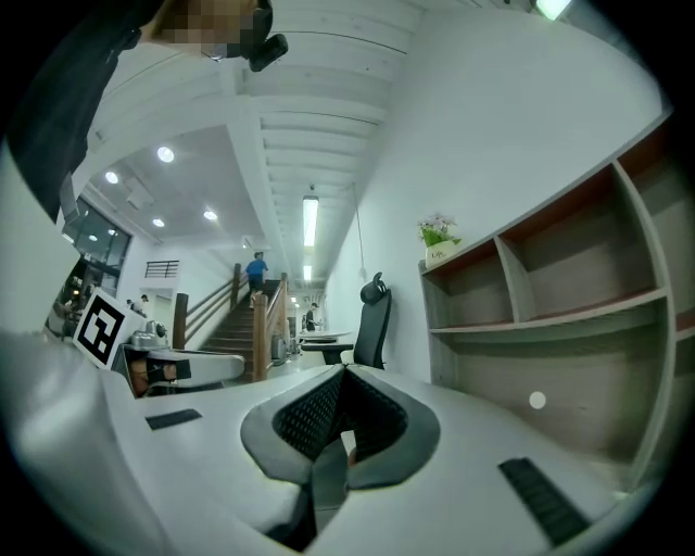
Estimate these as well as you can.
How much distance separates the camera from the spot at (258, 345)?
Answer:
Approximately 1.97 metres
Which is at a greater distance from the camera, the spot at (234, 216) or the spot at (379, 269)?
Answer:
The spot at (234, 216)
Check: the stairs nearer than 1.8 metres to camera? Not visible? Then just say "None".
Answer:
No
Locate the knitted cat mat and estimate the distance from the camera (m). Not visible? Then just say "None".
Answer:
None
